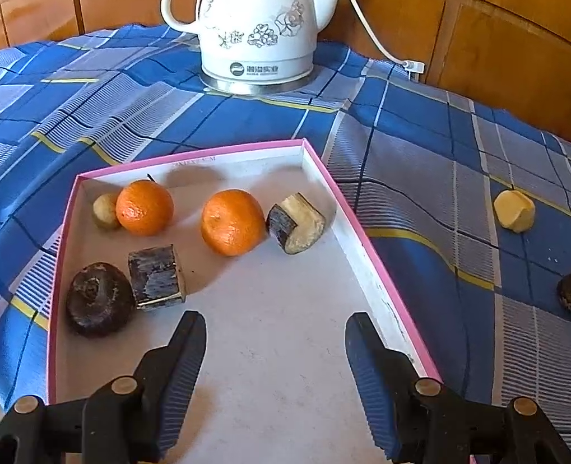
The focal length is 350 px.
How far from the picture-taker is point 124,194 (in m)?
0.208

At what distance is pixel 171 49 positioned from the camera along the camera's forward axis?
0.467 meters

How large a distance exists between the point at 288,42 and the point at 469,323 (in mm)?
336

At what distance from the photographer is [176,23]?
370 mm

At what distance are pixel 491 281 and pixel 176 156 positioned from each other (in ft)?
0.862

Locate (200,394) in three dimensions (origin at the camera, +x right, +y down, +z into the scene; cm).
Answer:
(-4.4, 8.6, 16.3)

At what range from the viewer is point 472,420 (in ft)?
0.219

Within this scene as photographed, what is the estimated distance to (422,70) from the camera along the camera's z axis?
1.524ft

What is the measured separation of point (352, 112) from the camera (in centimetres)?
36.3

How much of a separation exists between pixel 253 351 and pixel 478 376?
0.141 metres

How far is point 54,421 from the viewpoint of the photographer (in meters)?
0.061

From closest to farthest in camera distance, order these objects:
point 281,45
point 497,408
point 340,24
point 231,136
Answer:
point 497,408 → point 231,136 → point 281,45 → point 340,24

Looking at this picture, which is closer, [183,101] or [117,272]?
[117,272]

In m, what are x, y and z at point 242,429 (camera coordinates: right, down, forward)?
(-0.021, 0.100, 0.153)

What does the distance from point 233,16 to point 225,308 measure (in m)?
0.311

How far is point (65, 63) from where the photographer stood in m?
0.487

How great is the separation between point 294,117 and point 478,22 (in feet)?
1.169

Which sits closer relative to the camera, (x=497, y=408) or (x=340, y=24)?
(x=497, y=408)

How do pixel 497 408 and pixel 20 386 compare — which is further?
pixel 20 386

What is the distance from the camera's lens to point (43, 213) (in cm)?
22.6

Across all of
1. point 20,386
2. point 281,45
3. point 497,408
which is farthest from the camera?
point 281,45

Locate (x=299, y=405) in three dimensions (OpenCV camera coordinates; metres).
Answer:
(0.008, 0.091, 0.164)

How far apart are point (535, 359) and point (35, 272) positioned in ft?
1.205
